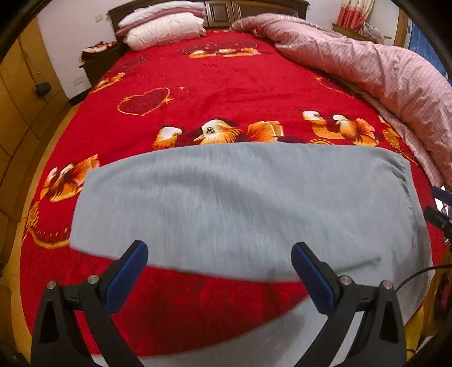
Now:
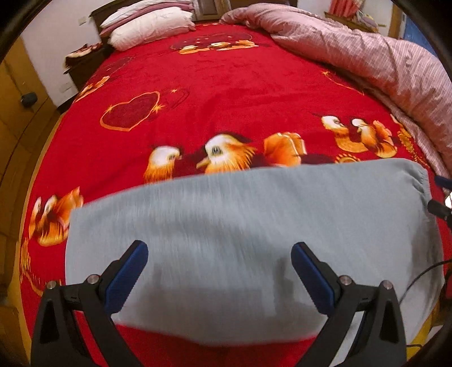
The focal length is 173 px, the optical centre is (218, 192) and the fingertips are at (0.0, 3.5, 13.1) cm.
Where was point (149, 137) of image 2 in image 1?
[159, 120]
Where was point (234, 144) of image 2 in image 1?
[224, 126]
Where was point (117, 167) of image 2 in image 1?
[131, 140]
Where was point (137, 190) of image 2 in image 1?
[146, 154]
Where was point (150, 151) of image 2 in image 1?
[159, 130]
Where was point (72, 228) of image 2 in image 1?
[86, 184]
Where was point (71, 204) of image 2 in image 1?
[88, 167]
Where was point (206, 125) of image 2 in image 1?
[205, 114]
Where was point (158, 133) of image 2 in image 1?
[166, 118]
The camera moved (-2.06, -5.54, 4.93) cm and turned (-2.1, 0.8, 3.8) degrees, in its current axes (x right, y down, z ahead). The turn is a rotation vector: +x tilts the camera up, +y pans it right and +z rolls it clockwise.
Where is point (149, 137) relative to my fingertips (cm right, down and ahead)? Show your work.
In image 1: (159, 120)
Lens distortion: too large to triangulate
Depth ≈ 23.7 cm
Right of the camera ≈ -10.3 cm
Down from the camera ≈ -8.3 cm
Offset = (right, down, depth) - fingertips = (-10.3, -8.3, 23.7) - (0.0, 3.5, 13.1) = (-10.3, -11.8, 10.6) cm
Between the fingers? no
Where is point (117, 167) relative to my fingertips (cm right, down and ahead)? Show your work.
In image 1: (131, 140)
Lens distortion: too large to triangulate
Depth ≈ 21.1 cm
Right of the camera ≈ -14.1 cm
Down from the camera ≈ -3.5 cm
Offset = (right, down, depth) - fingertips = (-14.1, -3.5, 21.1) - (0.0, 3.5, 13.1) = (-14.1, -7.0, 8.0) cm
Between the fingers? no
